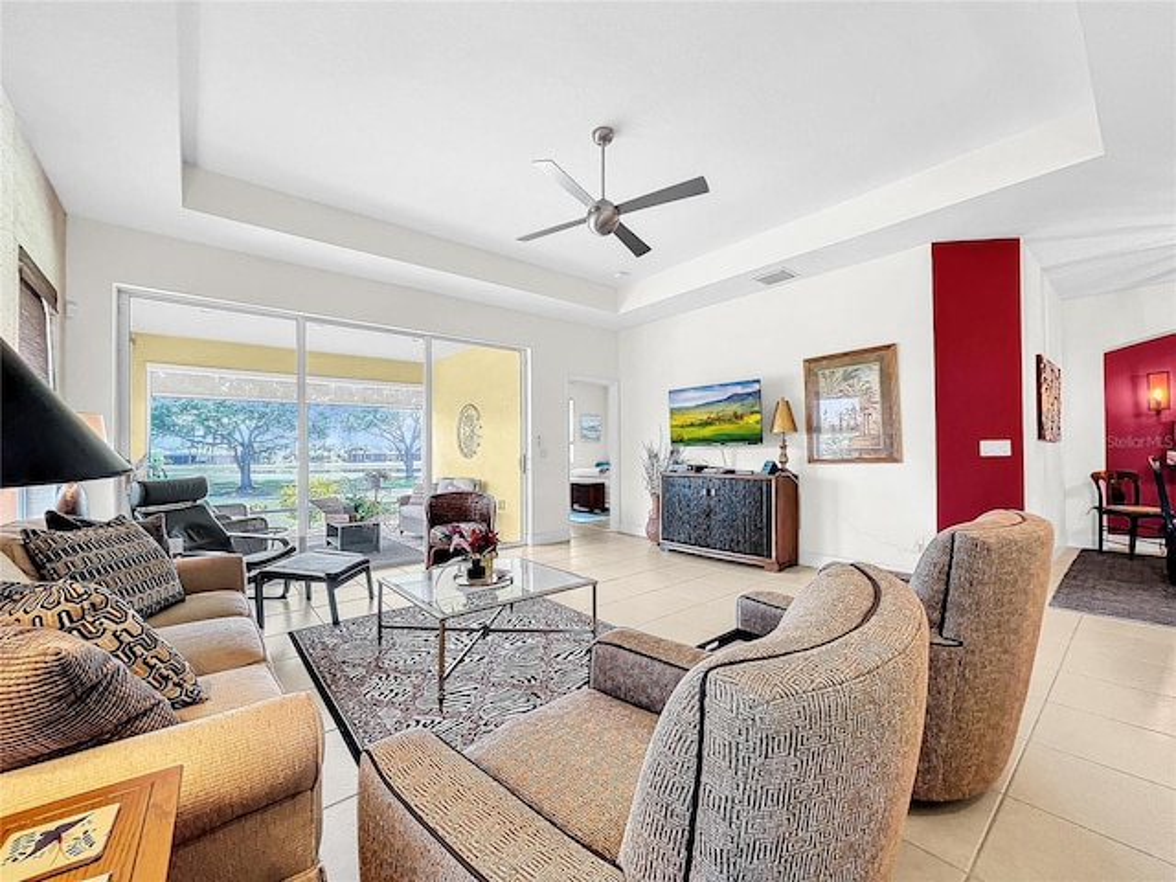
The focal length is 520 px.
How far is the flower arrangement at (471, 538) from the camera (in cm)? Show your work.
Opposite edges: (449, 540), (499, 540)
Physical size ≈ 28.1 cm
Size in pixels = 499 − 449 = 50 px
Distance from the camera = focal length × physical size / size in pixels = 520 × 28.1 / 50 = 292.2 cm
